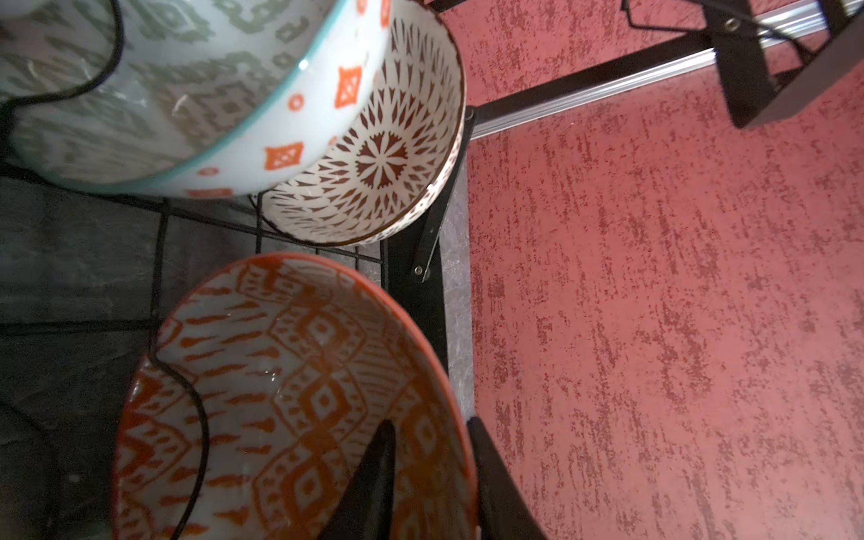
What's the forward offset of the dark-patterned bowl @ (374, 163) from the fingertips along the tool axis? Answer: Around 4.9 inches.
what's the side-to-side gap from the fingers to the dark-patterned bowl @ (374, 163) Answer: Left: 1.1 inches.
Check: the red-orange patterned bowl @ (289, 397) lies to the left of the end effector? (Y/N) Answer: Y.
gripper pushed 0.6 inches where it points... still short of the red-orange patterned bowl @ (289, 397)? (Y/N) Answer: Y.
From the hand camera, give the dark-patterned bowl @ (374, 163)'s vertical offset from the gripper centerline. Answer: Up: 2.2 inches.
